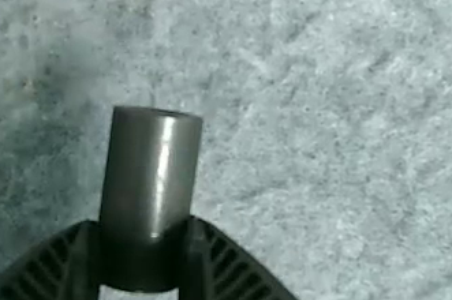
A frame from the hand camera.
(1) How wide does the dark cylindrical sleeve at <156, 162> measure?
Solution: It's about 0.018m across.
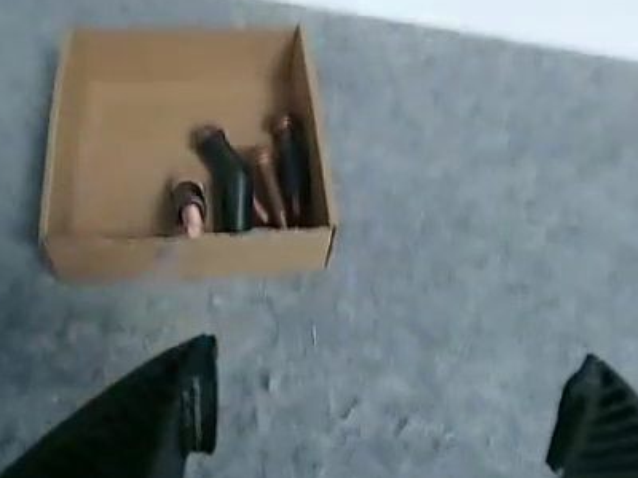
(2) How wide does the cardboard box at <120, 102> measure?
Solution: It's about 0.151m across.
